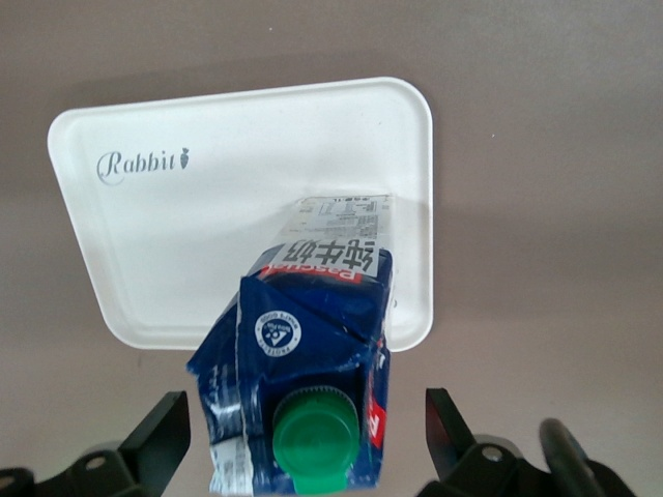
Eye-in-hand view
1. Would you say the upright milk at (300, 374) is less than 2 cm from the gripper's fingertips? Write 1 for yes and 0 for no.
0
